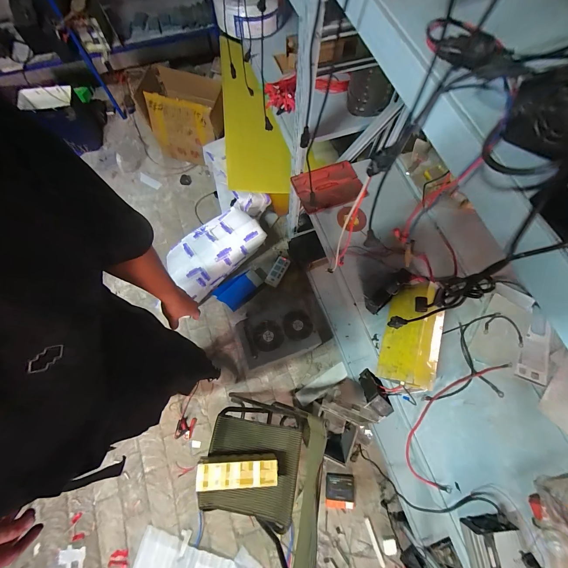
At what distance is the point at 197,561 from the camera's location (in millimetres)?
1108

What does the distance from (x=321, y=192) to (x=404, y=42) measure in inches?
24.76

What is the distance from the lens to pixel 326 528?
1152 mm

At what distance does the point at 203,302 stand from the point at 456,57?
1370 mm

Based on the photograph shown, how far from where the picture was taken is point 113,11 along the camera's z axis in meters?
1.650

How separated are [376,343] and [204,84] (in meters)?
1.664

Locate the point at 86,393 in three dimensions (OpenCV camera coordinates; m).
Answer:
(-0.221, 0.122, 0.297)

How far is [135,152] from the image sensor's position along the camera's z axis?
6.072 feet

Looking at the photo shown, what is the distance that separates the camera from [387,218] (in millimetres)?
951

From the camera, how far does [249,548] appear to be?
114.3 cm

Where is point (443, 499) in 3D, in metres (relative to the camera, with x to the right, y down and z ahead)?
(0.408, 0.551, 0.680)

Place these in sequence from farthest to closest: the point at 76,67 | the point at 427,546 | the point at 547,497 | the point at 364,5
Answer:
1. the point at 76,67
2. the point at 427,546
3. the point at 547,497
4. the point at 364,5

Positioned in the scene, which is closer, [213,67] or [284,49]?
[284,49]

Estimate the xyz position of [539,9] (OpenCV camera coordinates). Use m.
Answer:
(0.369, -0.396, 0.384)

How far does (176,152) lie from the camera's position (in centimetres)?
175.7

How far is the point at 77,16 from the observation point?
146.7cm

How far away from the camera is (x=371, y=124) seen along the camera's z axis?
0.997 meters

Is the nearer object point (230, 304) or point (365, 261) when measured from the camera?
point (365, 261)

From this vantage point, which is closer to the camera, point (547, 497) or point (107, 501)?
point (547, 497)

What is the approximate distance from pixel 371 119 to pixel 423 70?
0.782m

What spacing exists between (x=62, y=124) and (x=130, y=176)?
0.630m

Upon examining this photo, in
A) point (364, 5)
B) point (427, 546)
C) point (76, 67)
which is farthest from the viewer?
point (76, 67)

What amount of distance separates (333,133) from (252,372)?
115.2 cm
